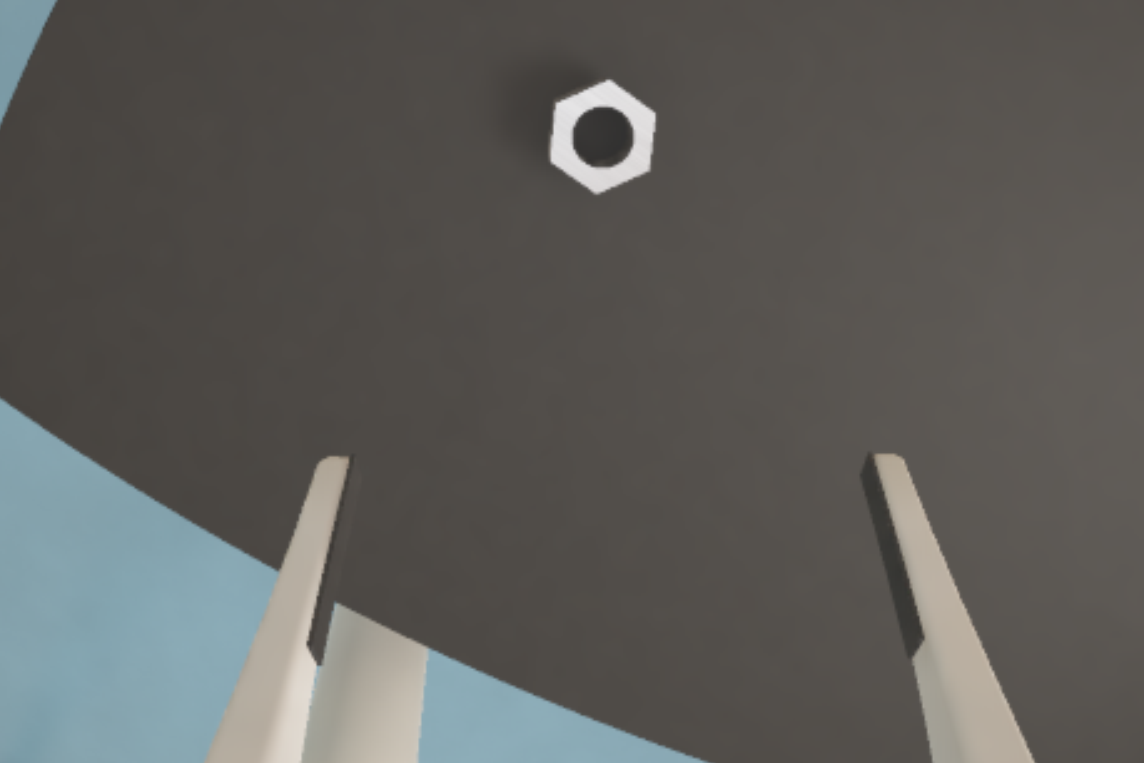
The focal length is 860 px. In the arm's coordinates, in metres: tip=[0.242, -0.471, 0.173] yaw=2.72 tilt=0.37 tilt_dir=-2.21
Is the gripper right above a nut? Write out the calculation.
Nut: pixel (619, 160)
Spot straight below the gripper: (543, 170)
Error right in the image ≈ 0.029 m
Error up in the image ≈ 0.005 m
Image right, in the arm's axes = (cos(yaw), sin(yaw)) = (cos(2.72), sin(2.72)) = (-0.912, 0.409)
Image up, in the arm's axes = (-sin(yaw), cos(yaw)) = (-0.409, -0.912)
Move = error right × image right + error up × image up = 0.029 × (-0.912, 0.409) + 0.005 × (-0.409, -0.912) = (-0.028, 0.007) m
Target = tip + move = (0.242, -0.471) + (-0.028, 0.007) = (0.214, -0.464) m
Distance to move = √((-0.028)² + 0.007²) = 0.029 m
Lined up (within 0.02 m)? 0.029 ≥ 0.02, so no
